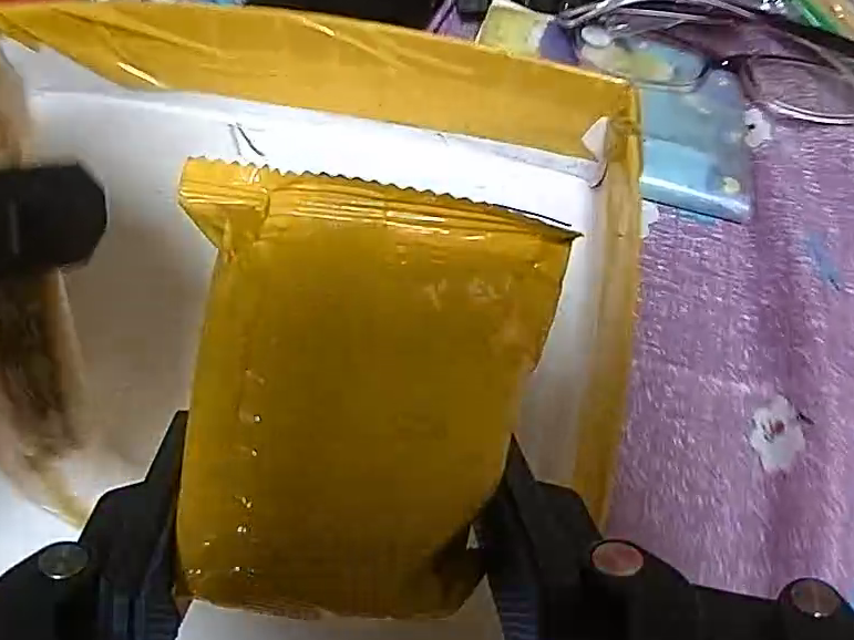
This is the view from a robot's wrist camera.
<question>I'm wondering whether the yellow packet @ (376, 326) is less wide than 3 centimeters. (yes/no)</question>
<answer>No.</answer>
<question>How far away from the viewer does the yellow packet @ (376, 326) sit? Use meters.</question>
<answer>Around 0.088 meters.</answer>
